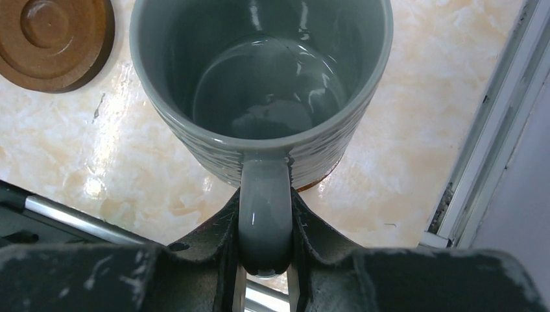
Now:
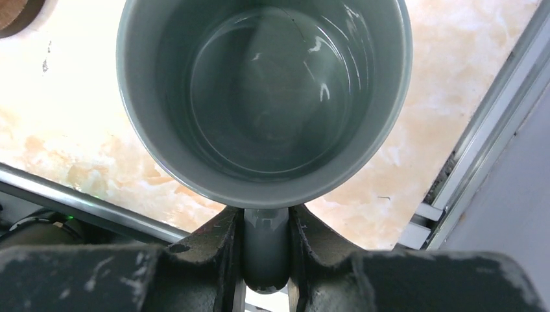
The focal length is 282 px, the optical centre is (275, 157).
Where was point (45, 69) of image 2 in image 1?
[95, 116]
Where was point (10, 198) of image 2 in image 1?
[49, 229]
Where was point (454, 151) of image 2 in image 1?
[451, 182]
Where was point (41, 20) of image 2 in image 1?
[99, 78]
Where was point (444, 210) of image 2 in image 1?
[450, 239]
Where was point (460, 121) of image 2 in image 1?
[450, 152]
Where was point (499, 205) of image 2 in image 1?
[504, 236]
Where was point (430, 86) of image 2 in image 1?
[420, 123]
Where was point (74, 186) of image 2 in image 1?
[105, 218]
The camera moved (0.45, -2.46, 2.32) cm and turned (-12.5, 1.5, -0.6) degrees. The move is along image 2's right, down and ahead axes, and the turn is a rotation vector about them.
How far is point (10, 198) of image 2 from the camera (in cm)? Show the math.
Match in image 1: (49, 229)
Lens distortion: small
With the camera's turn undone = (49, 229) rotated by (12.5, -1.5, 0.6) degrees = (43, 164)
Parallax in y = 164 − 198 = -34 px
Pixels from centre = 164 − 157 = 7 px
Depth = (focal length × move down − pixels from centre × move ahead) ÷ parallax = (282 × (-2.46) − 7 × 2.32) ÷ (-34) = (-693.72 − 16.24) ÷ (-34) = -709.96 ÷ (-34) = 20.9 cm
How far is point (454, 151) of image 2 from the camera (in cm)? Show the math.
Match in image 1: (451, 182)
Lens distortion: small
With the camera's turn undone = (451, 182) rotated by (12.5, -1.5, 0.6) degrees = (442, 122)
Parallax in y = 122 − 151 = -29 px
Pixels from centre = 122 − 157 = -35 px
Depth = (focal length × move down − pixels from centre × move ahead) ÷ parallax = (282 × (-2.46) − (-35) × 2.32) ÷ (-29) = (-693.72 − (-81.2)) ÷ (-29) = -612.52 ÷ (-29) = 21.1 cm
